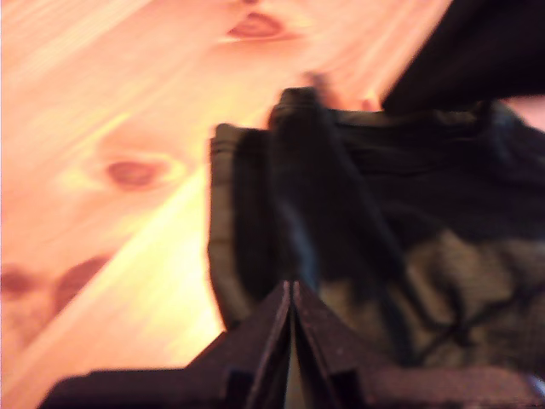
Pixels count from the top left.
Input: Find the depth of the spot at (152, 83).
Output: About 217 mm from the camera.
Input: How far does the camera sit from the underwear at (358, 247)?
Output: About 206 mm from the camera.
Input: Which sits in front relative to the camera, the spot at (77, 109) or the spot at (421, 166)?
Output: The closer one is the spot at (77, 109).
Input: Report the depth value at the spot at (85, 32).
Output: Close to 219 mm.
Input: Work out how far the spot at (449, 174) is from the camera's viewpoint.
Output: Somewhere near 242 mm.
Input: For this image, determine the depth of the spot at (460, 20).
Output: Close to 123 mm.
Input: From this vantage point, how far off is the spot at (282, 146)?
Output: 220 mm or so.
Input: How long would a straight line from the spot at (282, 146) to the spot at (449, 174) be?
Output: Estimated: 107 mm.
